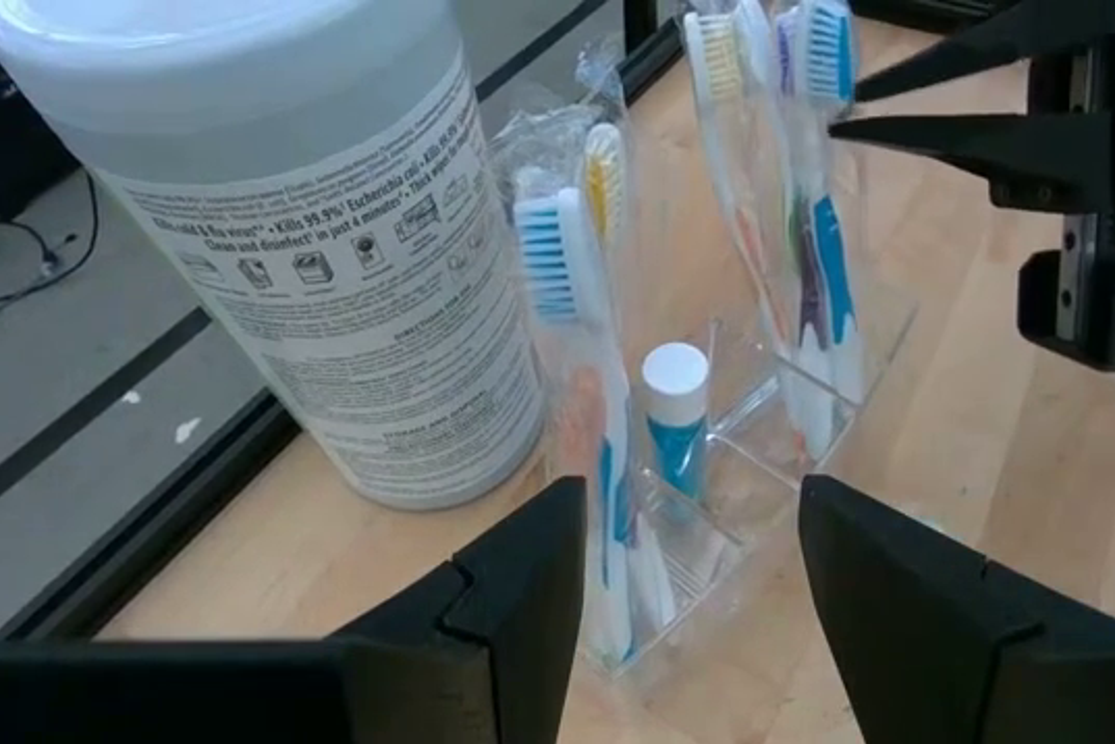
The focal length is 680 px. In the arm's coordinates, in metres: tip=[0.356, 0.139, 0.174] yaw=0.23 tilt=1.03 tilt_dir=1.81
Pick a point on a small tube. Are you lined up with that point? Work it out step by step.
Small tube: at (675, 370)
Where the gripper would land, going straight down: (670, 730)
Gap right in the picture ≈ 0.004 m
Gap up in the picture ≈ 0.090 m
Picture right, in the arm's axes = (cos(yaw), sin(yaw)) = (cos(0.23), sin(0.23)) = (0.974, 0.228)
Picture up, in the arm's axes = (-sin(yaw), cos(yaw)) = (-0.228, 0.974)
Move = gap right * picture right + gap up * picture up = 0.004 * (0.974, 0.228) + 0.090 * (-0.228, 0.974) = (-0.017, 0.089) m
New position = tip + move = (0.356, 0.139) + (-0.017, 0.089) = (0.339, 0.228) m
Distance to move = sqrt((-0.017)^2 + 0.089^2) = 0.091 m
Lined up (within 0.02 m)? 0.091 >= 0.02, so no
